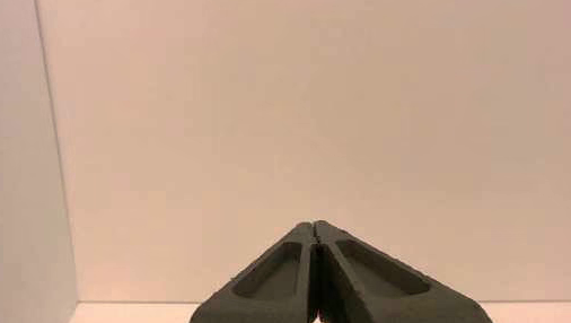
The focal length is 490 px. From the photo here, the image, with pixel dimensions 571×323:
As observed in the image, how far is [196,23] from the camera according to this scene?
560mm

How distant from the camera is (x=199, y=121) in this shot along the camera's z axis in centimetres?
59.9

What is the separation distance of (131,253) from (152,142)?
165 millimetres

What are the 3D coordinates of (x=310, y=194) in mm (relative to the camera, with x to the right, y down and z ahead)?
(33, 43, 636)

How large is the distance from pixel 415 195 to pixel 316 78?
0.674 ft

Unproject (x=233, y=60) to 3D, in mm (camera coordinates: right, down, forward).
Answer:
(-62, -119, 574)

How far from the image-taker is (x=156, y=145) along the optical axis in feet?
2.003

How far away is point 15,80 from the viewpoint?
0.520 m

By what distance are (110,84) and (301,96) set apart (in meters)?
0.231

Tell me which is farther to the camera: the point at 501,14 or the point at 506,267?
the point at 506,267

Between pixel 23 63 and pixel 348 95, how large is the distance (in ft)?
1.218

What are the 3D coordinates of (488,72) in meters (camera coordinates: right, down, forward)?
(0.243, -0.107, 0.586)

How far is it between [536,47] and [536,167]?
156mm

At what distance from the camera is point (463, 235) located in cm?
66.7

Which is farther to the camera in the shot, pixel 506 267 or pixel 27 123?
pixel 506 267

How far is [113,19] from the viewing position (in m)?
0.560

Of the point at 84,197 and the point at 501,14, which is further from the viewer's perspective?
the point at 84,197

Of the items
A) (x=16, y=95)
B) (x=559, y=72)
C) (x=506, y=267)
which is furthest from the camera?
(x=506, y=267)

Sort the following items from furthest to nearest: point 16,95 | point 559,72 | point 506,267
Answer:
1. point 506,267
2. point 559,72
3. point 16,95

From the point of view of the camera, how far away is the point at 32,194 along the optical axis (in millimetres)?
560

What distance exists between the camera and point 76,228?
0.654m

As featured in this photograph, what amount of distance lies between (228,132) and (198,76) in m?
0.078

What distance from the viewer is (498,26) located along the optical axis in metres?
0.567
